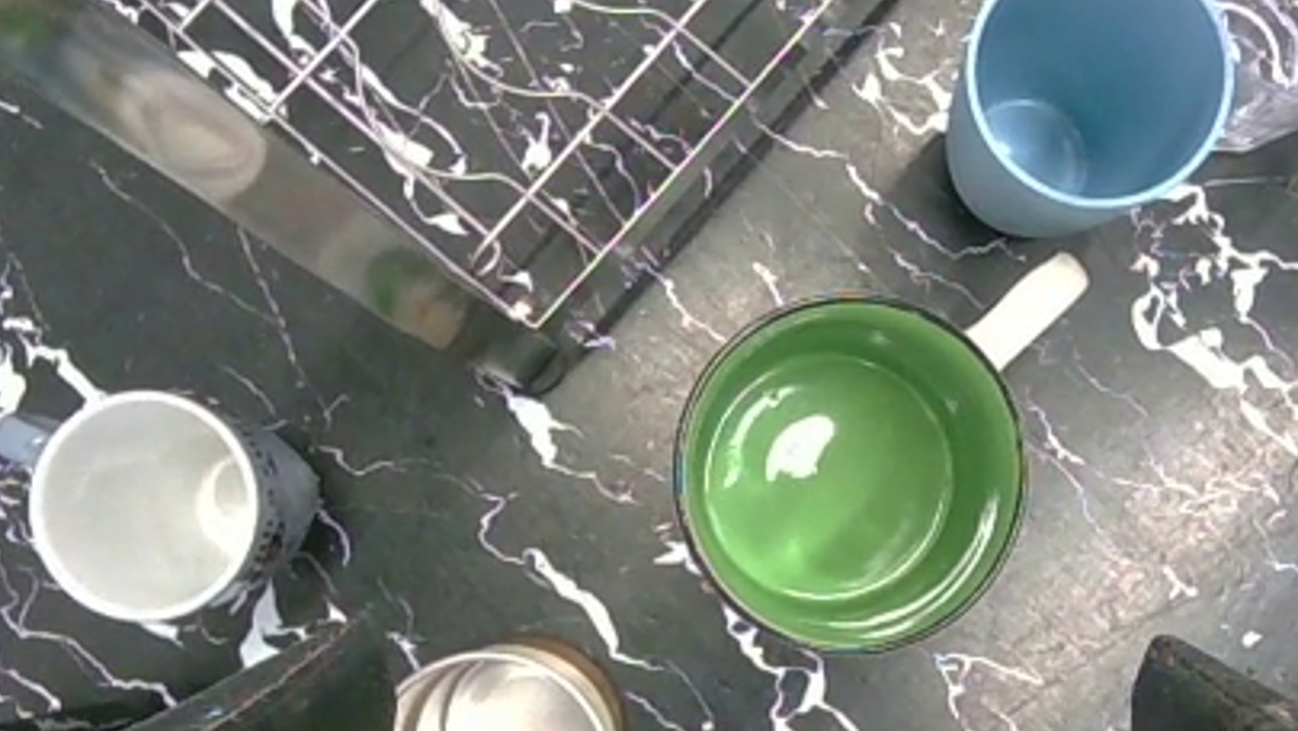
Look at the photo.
Question: The mug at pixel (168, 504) would linger in the frame longest under a pan in which direction, left or right?
Answer: left

Question: Suppose the picture is drawn on a screen starting at its top row. Which shows up first, the mug or the blue tumbler?
Answer: the blue tumbler

Question: If I stand where the camera is, which way do I move my hand to go from the blue tumbler to the mug, left or right?
Answer: left

